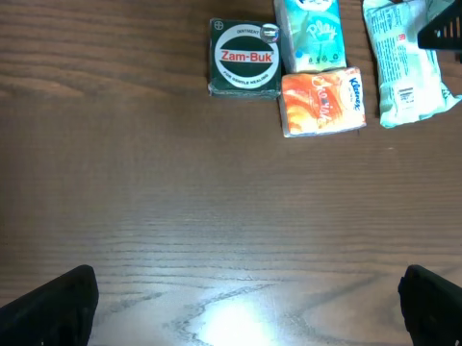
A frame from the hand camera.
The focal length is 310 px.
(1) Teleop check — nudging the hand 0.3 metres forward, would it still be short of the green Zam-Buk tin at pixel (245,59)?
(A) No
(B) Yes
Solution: (A)
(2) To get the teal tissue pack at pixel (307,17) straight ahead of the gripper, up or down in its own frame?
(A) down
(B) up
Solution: (B)
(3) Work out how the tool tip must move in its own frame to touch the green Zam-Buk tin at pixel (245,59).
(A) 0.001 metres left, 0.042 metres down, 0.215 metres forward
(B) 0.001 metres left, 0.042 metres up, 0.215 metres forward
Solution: (B)
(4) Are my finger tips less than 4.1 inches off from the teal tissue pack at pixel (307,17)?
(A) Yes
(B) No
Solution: (B)
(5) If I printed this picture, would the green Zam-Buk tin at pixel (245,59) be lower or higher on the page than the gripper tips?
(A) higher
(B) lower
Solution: (A)
